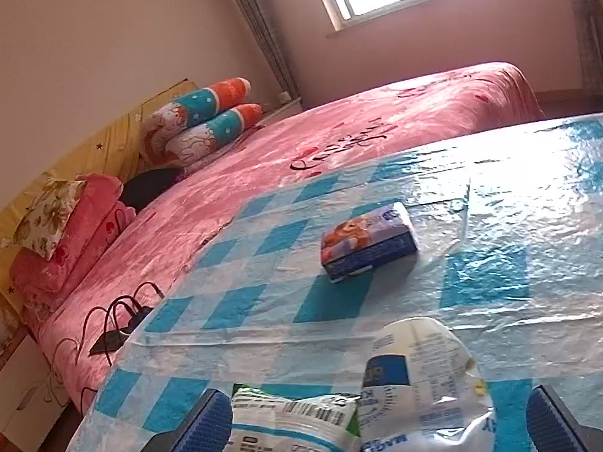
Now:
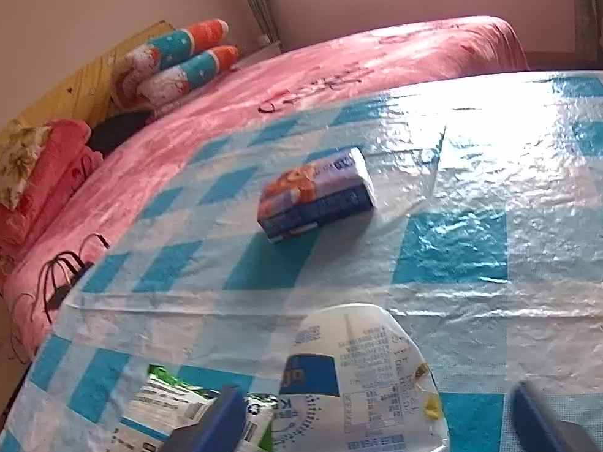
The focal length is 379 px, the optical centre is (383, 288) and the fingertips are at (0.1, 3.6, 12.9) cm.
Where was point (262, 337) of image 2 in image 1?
[335, 356]
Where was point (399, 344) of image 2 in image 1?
[452, 344]
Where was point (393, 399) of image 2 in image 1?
[450, 384]
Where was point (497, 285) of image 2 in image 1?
[522, 302]
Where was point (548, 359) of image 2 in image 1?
[564, 350]
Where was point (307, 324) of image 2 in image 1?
[382, 334]
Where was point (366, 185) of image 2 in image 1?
[410, 232]
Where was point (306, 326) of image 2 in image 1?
[382, 336]
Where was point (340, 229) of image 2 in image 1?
[391, 269]
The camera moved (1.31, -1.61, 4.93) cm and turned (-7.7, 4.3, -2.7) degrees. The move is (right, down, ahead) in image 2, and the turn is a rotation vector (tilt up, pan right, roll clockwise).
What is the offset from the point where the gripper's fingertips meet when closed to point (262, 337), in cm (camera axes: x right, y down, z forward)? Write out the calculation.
In image 1: (335, 356)
Lens distortion: too large to triangulate
Estimated depth ≈ 18.8 cm
Right of the camera ≈ -6.2 cm
Down from the camera ≈ 2.6 cm
Offset = (right, down, depth) - fingertips = (-6.2, 2.6, 18.8) - (0.1, 3.6, 12.9) = (-6.3, -1.0, 5.9) cm
Between the fingers? no
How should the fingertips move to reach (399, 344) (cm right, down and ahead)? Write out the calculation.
In image 1: (452, 344)
Lens distortion: small
With the camera's turn undone = (452, 344) rotated by (7.7, -4.3, 2.7) degrees = (421, 295)
Parallax in y = 295 - 344 = -49 px
Pixels from centre = 295 - 288 = 7 px
Depth = (focal length × move down - pixels from centre × move ahead) / parallax = (379 × (-1.61) - 7 × 4.93) / (-49) = (-610.19 - 34.51) / (-49) = -644.7 / (-49) = 13.2 cm
Right of the camera = (x - centre x) × depth / focal length = (399 - 383) × 13.2 / 379 = 0.6 cm
Down from the camera = (y - centre y) × depth / focal length = (344 - 288) × 13.2 / 379 = 2.0 cm
Offset = (right, down, depth) - fingertips = (0.6, 2.0, 13.2) - (0.1, 3.6, 12.9) = (0.5, -1.6, 0.3) cm
Between the fingers? maybe
